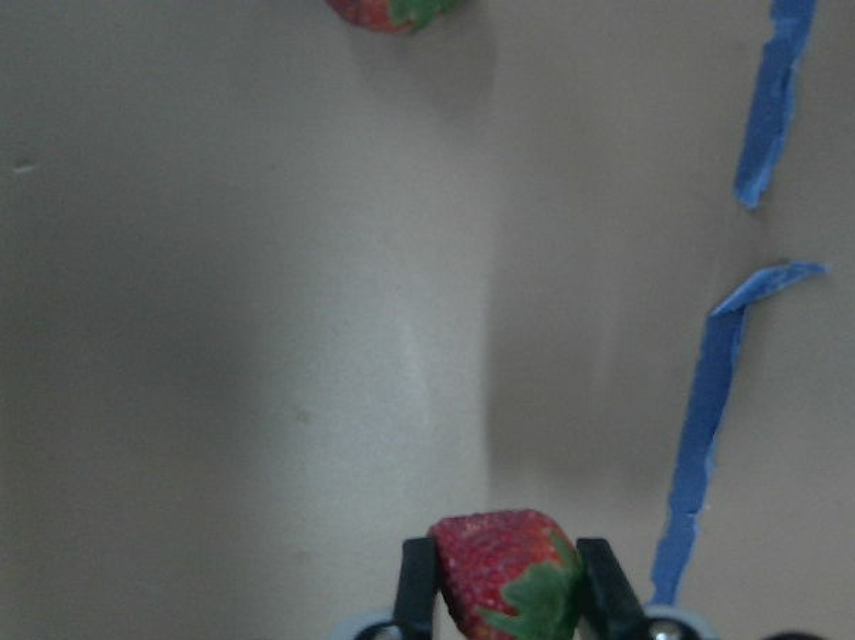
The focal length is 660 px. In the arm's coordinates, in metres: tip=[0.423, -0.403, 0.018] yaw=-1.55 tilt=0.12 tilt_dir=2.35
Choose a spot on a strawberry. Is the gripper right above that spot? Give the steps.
Strawberry: pixel (509, 566)
Where the gripper would land: (506, 579)
Error right in the image ~ 0.001 m
Error up in the image ~ 0.016 m
Image right, in the arm's axes = (cos(yaw), sin(yaw)) = (cos(-1.55), sin(-1.55)) = (0.021, -1.000)
Image up, in the arm's axes = (-sin(yaw), cos(yaw)) = (1.000, 0.021)
Move = error right * image right + error up * image up = 0.001 * (0.021, -1.000) + 0.016 * (1.000, 0.021) = (0.016, -0.001) m
Goal = tip + move = (0.423, -0.403) + (0.016, -0.001) = (0.439, -0.404) m
Length of the move = sqrt(0.016**2 + (-0.001)**2) = 0.016 m
Lined up (within 0.02 m)? 0.016 < 0.02, so yes
